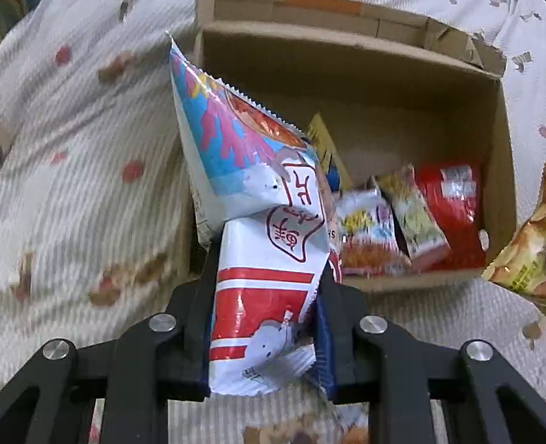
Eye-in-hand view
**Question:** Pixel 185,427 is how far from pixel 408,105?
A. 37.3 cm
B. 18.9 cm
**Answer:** A. 37.3 cm

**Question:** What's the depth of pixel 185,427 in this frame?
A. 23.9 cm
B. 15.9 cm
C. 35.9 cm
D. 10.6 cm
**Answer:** A. 23.9 cm

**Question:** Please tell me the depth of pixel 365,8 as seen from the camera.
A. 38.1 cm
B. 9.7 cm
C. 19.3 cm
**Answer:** A. 38.1 cm

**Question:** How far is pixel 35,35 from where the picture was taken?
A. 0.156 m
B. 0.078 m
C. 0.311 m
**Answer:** C. 0.311 m

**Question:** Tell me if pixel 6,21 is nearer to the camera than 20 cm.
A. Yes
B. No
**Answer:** B. No

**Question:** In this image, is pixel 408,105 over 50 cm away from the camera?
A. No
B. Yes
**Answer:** A. No

